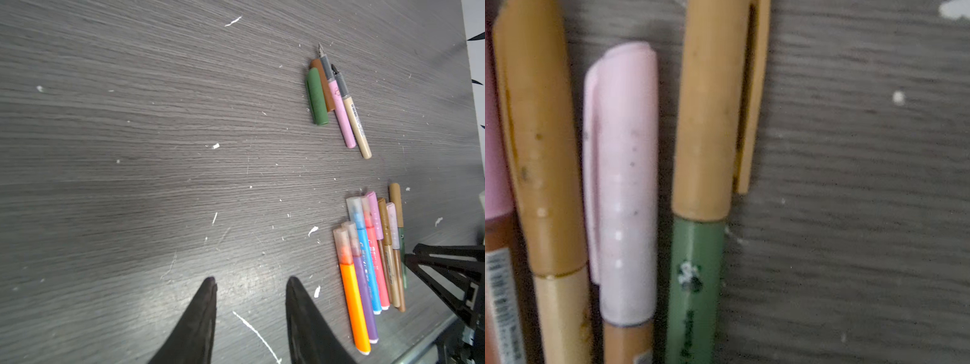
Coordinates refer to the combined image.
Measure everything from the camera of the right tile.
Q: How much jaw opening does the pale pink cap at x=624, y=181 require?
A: 0.017 m
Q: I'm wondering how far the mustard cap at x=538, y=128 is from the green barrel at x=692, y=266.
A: 0.043 m
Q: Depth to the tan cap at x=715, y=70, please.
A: 0.087 m
